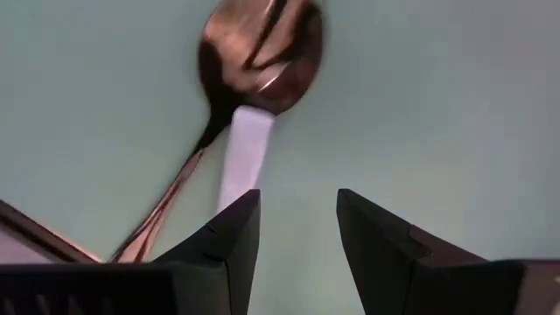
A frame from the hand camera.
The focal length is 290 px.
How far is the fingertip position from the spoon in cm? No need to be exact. 6 centimeters
